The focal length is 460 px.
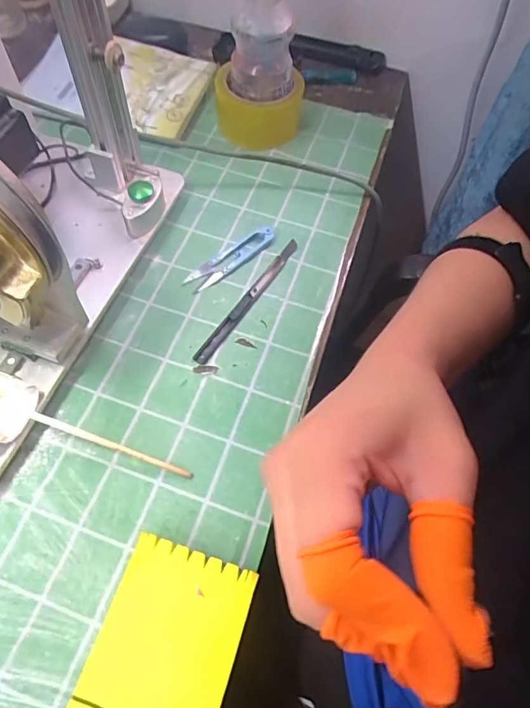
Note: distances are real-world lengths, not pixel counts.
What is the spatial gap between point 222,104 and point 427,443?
437mm

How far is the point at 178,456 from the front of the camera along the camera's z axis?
0.347 m

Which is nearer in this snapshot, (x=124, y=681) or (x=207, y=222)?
(x=124, y=681)

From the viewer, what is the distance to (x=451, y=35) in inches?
24.13

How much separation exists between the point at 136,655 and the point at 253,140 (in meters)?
0.495

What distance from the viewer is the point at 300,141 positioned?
53.2 centimetres

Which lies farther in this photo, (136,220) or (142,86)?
(142,86)

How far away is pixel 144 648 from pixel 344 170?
47.7 cm

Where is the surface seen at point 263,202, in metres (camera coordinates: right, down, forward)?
(-0.002, -0.160, 0.483)

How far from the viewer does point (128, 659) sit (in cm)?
26.3

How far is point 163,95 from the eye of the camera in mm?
531

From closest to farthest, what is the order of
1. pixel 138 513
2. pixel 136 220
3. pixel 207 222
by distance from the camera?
1. pixel 138 513
2. pixel 136 220
3. pixel 207 222

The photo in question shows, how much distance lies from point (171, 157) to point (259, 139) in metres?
0.103

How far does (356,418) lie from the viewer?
0.593 feet

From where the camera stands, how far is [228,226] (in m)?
0.463

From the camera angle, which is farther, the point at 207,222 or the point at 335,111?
the point at 335,111

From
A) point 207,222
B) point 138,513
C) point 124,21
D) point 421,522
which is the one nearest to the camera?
point 421,522

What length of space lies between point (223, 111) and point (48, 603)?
1.554 feet

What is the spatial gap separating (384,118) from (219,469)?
0.474m

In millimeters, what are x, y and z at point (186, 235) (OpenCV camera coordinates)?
(-78, -118, 454)

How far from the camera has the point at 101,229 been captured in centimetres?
43.2

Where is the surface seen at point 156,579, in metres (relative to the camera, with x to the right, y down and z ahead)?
(-0.068, 0.140, 0.283)

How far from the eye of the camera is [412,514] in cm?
17.9
